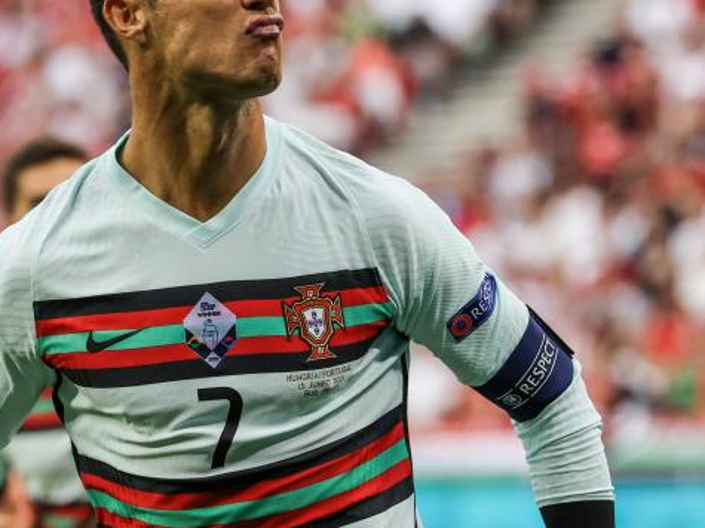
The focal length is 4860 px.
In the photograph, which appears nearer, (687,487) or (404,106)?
(687,487)

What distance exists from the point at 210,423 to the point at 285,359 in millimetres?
187

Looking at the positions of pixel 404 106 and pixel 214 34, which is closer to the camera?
pixel 214 34

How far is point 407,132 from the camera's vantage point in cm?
4581

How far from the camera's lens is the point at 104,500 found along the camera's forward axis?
363 inches

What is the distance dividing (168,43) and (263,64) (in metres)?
0.30

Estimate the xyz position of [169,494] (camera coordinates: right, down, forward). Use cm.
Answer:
(-33, 42, 891)

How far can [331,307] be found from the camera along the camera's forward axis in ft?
29.0

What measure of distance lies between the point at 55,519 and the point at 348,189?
4.55 m

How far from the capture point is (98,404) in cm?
909

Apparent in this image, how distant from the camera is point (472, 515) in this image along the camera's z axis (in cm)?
3155

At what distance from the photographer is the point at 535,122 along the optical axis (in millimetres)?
41764

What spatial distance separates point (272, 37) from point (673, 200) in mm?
28252

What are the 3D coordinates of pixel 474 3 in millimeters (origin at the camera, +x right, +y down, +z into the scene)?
(1143, -2447, 45708)

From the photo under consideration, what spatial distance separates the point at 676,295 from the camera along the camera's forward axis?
118 ft

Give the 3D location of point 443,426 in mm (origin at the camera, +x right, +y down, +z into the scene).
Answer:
(656, 1178, 35223)

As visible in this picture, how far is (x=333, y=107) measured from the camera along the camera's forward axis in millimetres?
44927

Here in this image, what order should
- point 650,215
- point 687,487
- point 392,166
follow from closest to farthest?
point 687,487 → point 650,215 → point 392,166

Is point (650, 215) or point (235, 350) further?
point (650, 215)

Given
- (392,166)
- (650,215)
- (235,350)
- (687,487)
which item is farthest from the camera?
(392,166)

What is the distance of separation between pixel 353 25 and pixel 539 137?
188 inches

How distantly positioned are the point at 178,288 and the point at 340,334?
0.31 meters

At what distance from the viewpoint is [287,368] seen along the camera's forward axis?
28.9ft
